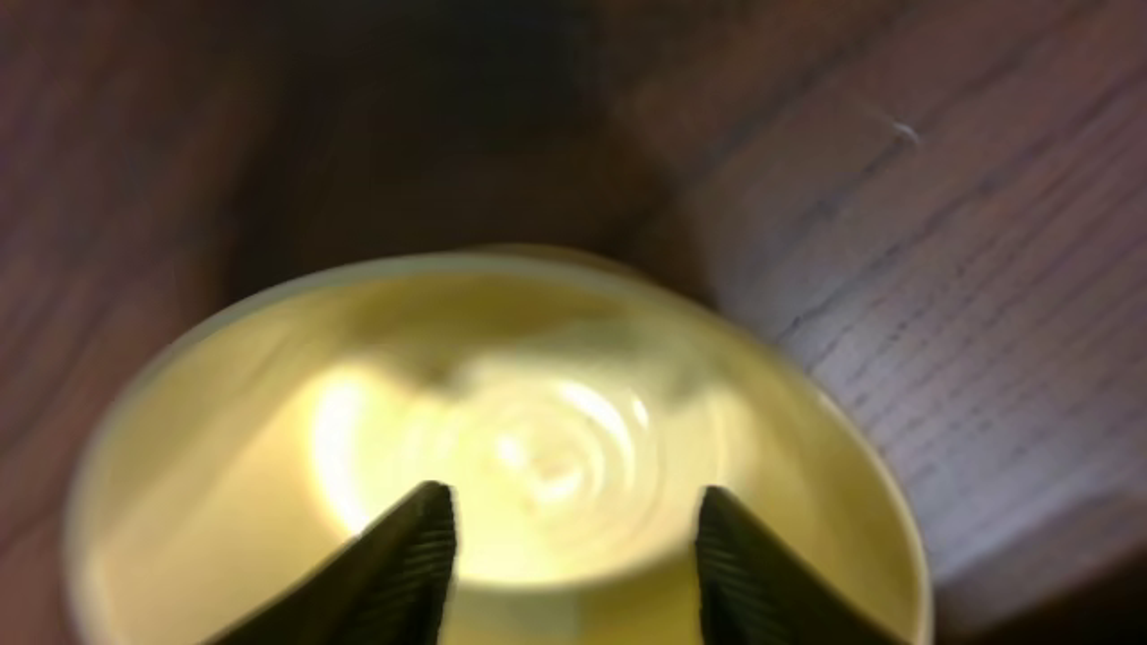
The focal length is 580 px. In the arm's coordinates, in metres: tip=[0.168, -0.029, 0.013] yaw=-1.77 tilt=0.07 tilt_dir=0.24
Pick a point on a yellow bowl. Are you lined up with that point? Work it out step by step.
Yellow bowl: pixel (499, 373)
Going straight down, the gripper lands at: (572, 442)
Error right in the picture: about -0.014 m
Error up in the picture: about 0.015 m
Picture right, in the arm's axes = (cos(yaw), sin(yaw)) = (cos(-1.77), sin(-1.77)) = (-0.198, -0.980)
Picture up, in the arm's axes = (-sin(yaw), cos(yaw)) = (0.980, -0.198)
Move = error right * picture right + error up * picture up = -0.014 * (-0.198, -0.980) + 0.015 * (0.980, -0.198) = (0.017, 0.011) m
Target = tip + move = (0.168, -0.029) + (0.017, 0.011) = (0.185, -0.018) m
Length of the move = sqrt(0.017^2 + 0.011^2) = 0.02025 m
Lined up (within 0.02 m)? 0.02025 >= 0.02, so no
